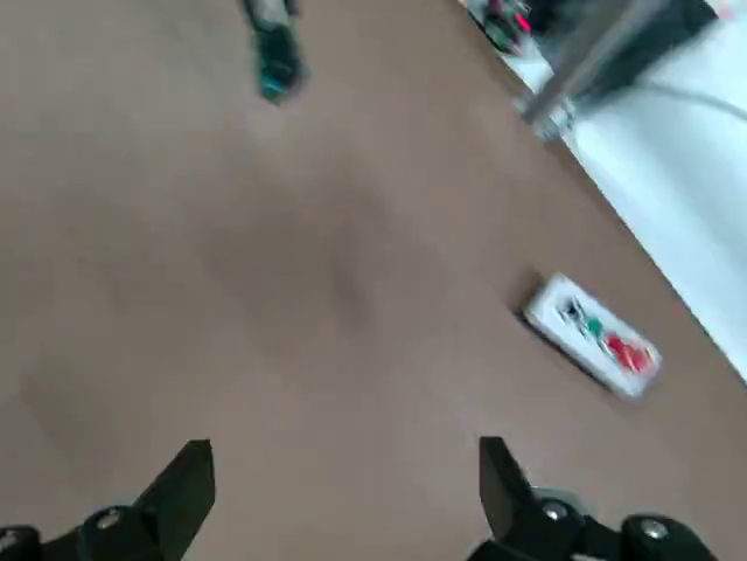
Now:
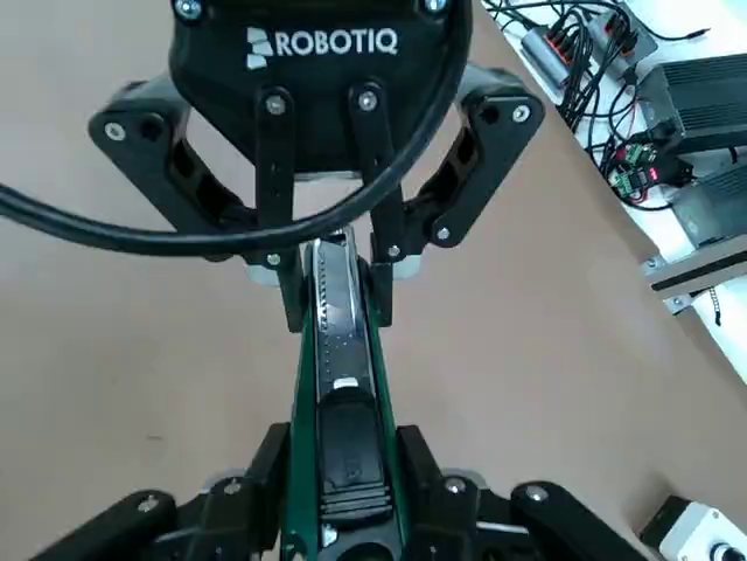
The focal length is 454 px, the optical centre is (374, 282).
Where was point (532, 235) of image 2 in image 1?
[419, 84]
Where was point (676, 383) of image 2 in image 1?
[544, 196]
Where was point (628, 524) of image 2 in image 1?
[507, 307]
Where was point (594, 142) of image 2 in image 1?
out of view
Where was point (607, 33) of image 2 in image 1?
out of view
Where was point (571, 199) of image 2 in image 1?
[452, 50]
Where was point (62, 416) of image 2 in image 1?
[28, 264]
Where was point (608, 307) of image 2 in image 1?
[486, 139]
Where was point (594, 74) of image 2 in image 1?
out of view
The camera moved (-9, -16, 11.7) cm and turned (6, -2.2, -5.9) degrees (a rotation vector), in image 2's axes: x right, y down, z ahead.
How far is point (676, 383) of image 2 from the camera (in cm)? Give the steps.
Same point in image 1: (544, 196)
Lens distortion: small
With the camera's turn undone = (544, 196) rotated by (-6, 2.2, 5.9) degrees = (568, 262)
Disparity in y = 262 - 383 = -121 px
Pixels from centre = 262 - 282 = -20 px
Depth = (focal length · move down - pixels from centre · move ahead) / disparity = (454 · (-16) - (-20) · 11.7) / (-121) = (-7264 - (-234)) / (-121) = -7030 / (-121) = 58.1 cm
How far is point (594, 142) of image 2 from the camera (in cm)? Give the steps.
Same point in image 1: out of view, so can't triangulate
Estimated depth ≈ 65.9 cm
